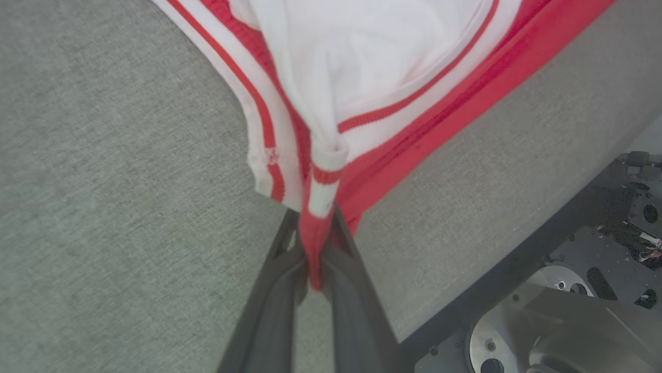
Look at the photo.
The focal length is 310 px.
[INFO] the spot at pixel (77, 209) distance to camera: 0.12 m
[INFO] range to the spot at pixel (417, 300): 0.14 m
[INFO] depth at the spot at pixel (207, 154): 0.13 m
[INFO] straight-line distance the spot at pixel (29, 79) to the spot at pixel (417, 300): 0.19 m
